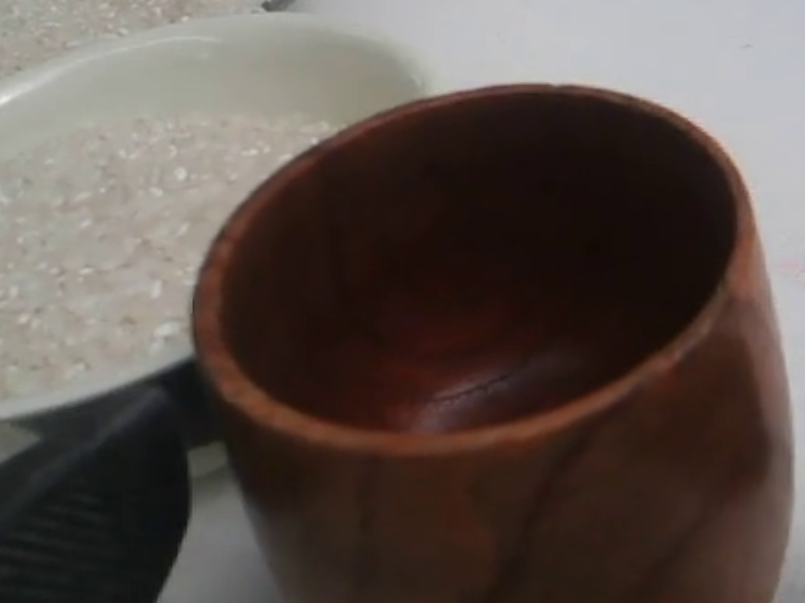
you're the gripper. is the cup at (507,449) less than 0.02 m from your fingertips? No
